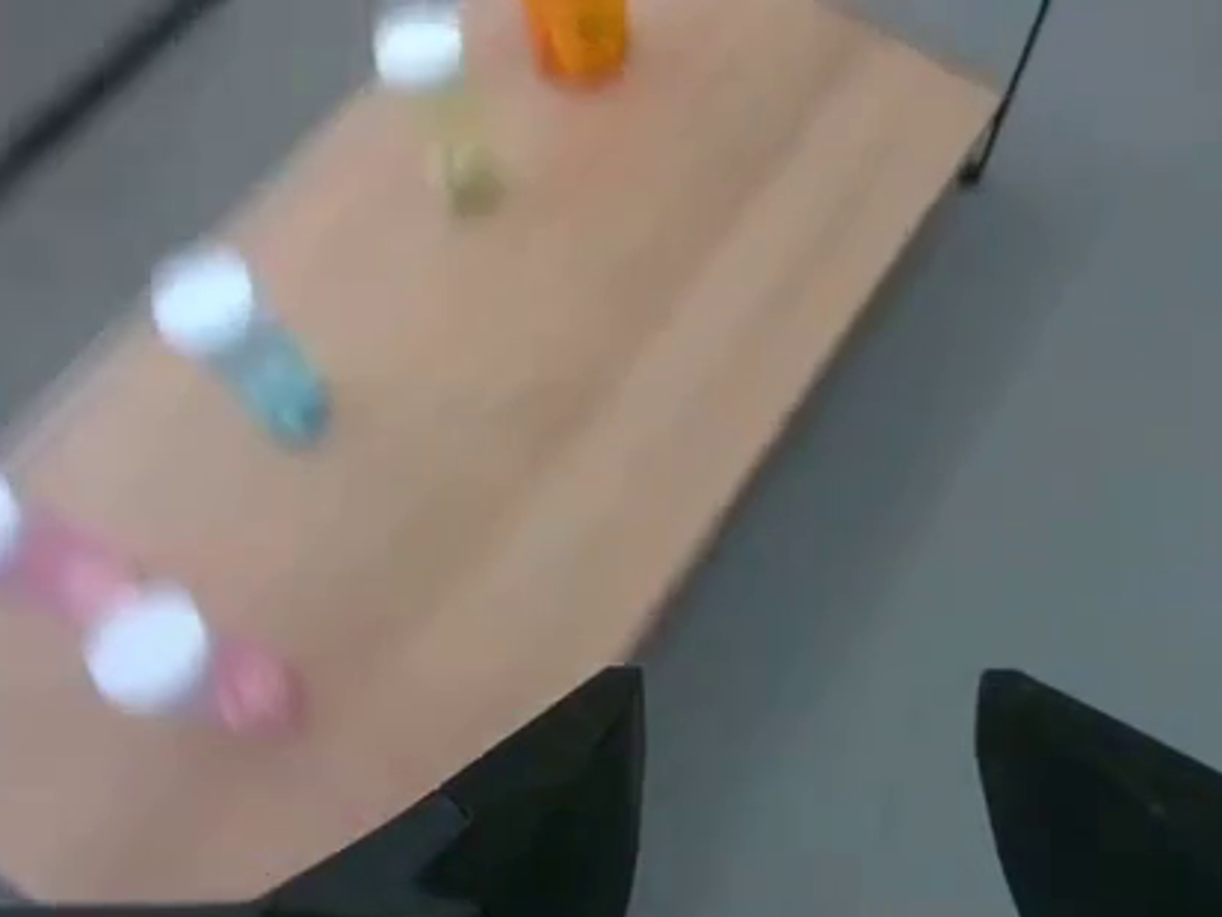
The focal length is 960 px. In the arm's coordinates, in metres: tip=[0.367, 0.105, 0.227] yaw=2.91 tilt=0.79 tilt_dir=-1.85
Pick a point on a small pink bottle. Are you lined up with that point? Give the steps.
Small pink bottle: at (170, 670)
Going straight down, the gripper lands at: (732, 888)
Error right in the picture ≈ -0.131 m
Error up in the picture ≈ 0.035 m
Picture right, in the arm's axes = (cos(yaw), sin(yaw)) = (cos(2.91), sin(2.91)) = (-0.973, 0.230)
Picture up, in the arm's axes = (-sin(yaw), cos(yaw)) = (-0.230, -0.973)
Move = error right · picture right + error up · picture up = -0.131 · (-0.973, 0.230) + 0.035 · (-0.230, -0.973) = (0.119, -0.064) m
New position = tip + move = (0.367, 0.105) + (0.119, -0.064) = (0.486, 0.041) m
Length of the move = √(0.119² + (-0.064)²) = 0.135 m
Lined up (within 0.02 m)? 0.135 ≥ 0.02, so no
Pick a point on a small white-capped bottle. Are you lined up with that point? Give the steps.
Small white-capped bottle: at (217, 323)
Going straight down, the gripper lands at: (732, 888)
Error right in the picture ≈ -0.139 m
Error up in the picture ≈ 0.127 m
Picture right, in the arm's axes = (cos(yaw), sin(yaw)) = (cos(2.91), sin(2.91)) = (-0.973, 0.230)
Picture up, in the arm's axes = (-sin(yaw), cos(yaw)) = (-0.230, -0.973)
Move = error right · picture right + error up · picture up = -0.139 · (-0.973, 0.230) + 0.127 · (-0.230, -0.973) = (0.106, -0.156) m
New position = tip + move = (0.367, 0.105) + (0.106, -0.156) = (0.473, -0.051) m
Length of the move = √(0.106² + (-0.156)²) = 0.189 m
Lined up (within 0.02 m)? 0.189 ≥ 0.02, so no
